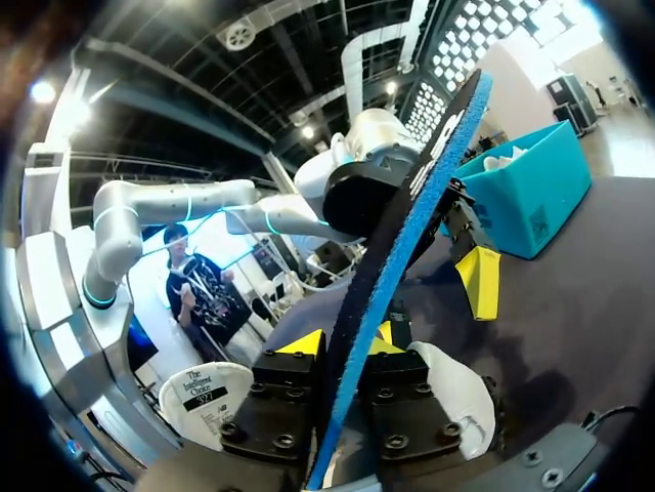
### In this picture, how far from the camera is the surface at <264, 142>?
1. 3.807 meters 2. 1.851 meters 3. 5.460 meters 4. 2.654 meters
3.

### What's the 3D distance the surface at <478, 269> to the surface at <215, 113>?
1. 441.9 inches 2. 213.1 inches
2.

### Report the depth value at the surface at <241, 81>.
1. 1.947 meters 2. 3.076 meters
2.

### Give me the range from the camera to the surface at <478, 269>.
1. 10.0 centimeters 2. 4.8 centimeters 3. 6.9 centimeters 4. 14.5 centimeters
1.

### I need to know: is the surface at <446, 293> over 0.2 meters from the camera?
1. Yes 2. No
1.

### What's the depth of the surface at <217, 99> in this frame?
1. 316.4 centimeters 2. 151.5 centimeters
1.

